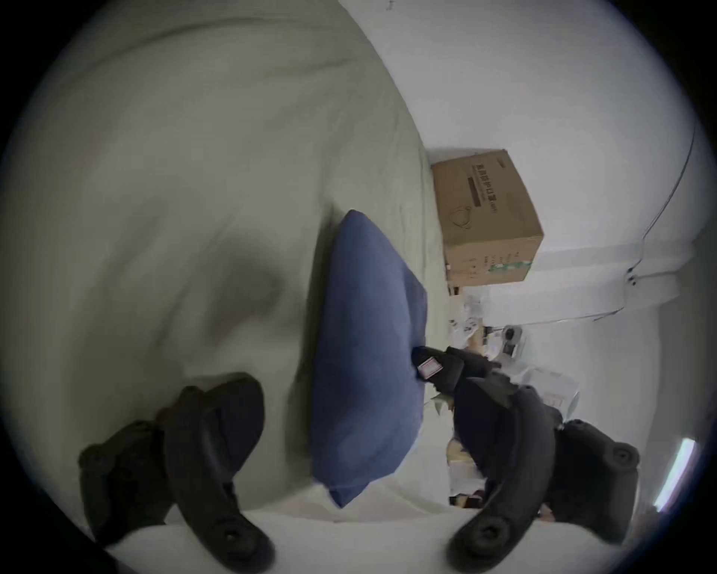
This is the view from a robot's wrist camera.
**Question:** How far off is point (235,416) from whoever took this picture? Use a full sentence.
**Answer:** The camera sees point (235,416) at a depth of 0.061 metres.

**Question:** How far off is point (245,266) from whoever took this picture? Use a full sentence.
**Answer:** The camera sees point (245,266) at a depth of 0.087 metres.

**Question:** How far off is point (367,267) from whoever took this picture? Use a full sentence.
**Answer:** The camera sees point (367,267) at a depth of 0.128 metres.

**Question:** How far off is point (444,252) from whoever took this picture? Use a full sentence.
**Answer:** The camera sees point (444,252) at a depth of 0.942 metres.

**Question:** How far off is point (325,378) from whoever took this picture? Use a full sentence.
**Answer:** The camera sees point (325,378) at a depth of 0.111 metres.

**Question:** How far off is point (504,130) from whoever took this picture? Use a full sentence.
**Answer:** The camera sees point (504,130) at a depth of 0.754 metres.

